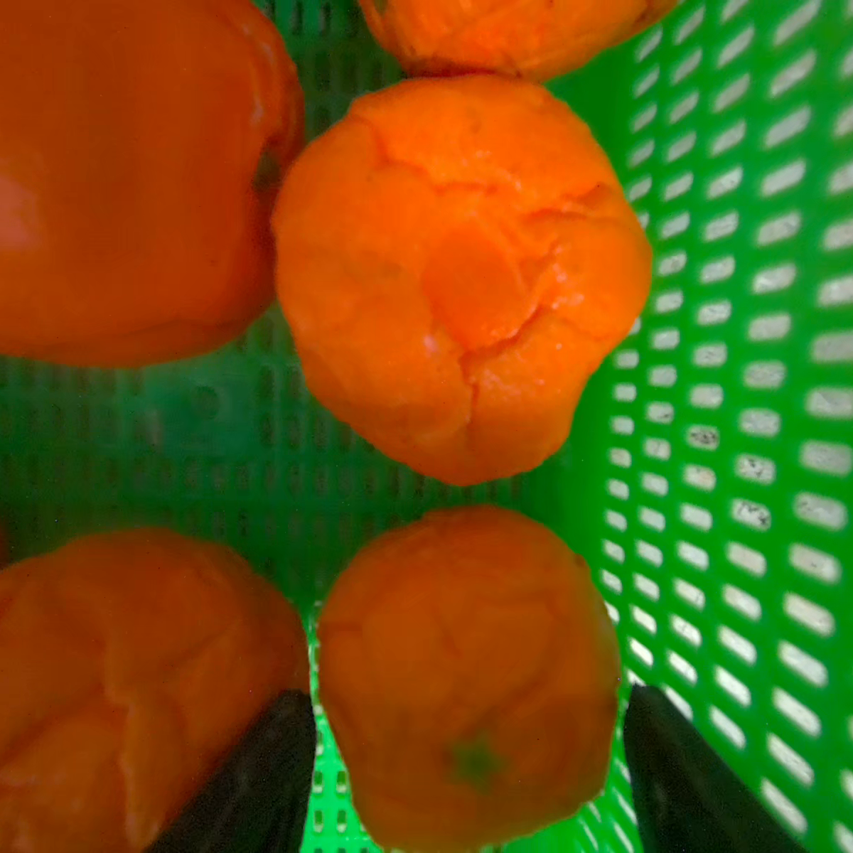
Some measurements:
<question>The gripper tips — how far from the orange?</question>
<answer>Approximately 14 millimetres.</answer>
